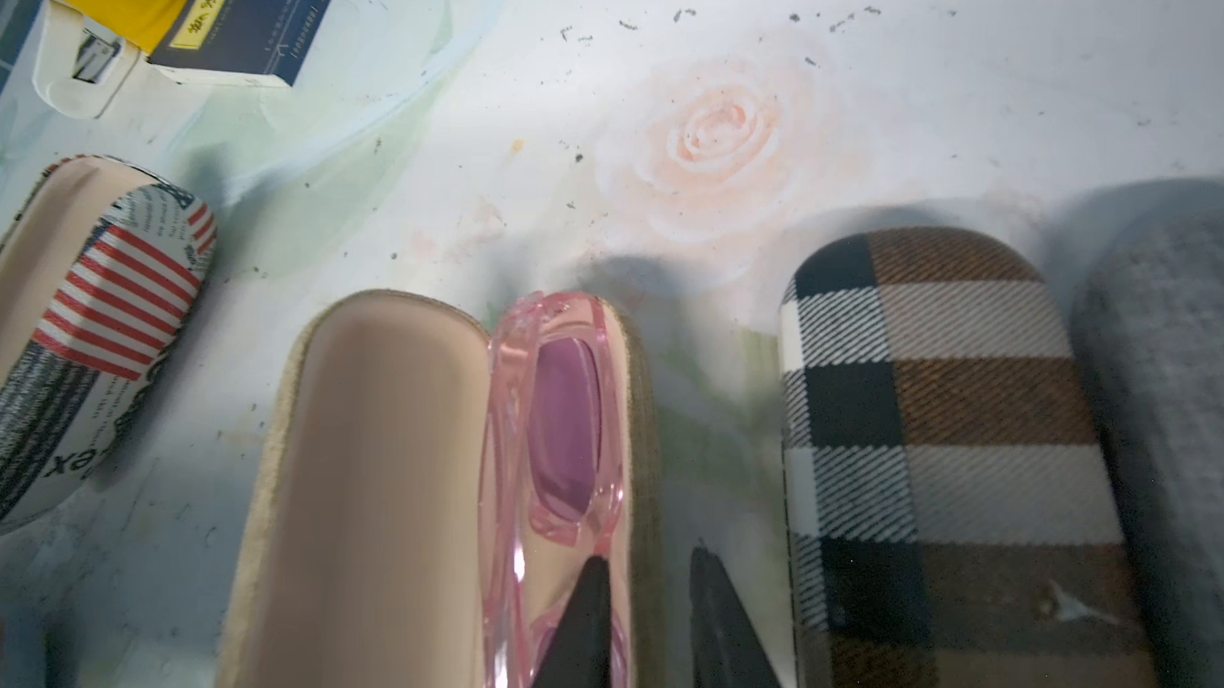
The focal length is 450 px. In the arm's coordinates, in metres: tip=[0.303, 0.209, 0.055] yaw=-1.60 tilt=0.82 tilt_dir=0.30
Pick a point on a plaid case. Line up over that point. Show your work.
Plaid case: pixel (939, 455)
Spot straight below the gripper: (659, 560)
Gap right in the picture ~ 0.059 m
Gap up in the picture ~ 0.022 m
Picture right, in the arm's axes = (cos(yaw), sin(yaw)) = (cos(-1.60), sin(-1.60)) = (-0.029, -1.000)
Picture up, in the arm's axes = (-sin(yaw), cos(yaw)) = (1.000, -0.029)
Move = gap right * picture right + gap up * picture up = 0.059 * (-0.029, -1.000) + 0.022 * (1.000, -0.029) = (0.020, -0.060) m
Target = tip + move = (0.303, 0.209) + (0.020, -0.060) = (0.323, 0.149) m
Distance to move = sqrt(0.020**2 + (-0.060)**2) = 0.063 m
Lined up before moving (within 0.02 m)? 0.063 >= 0.02, so no
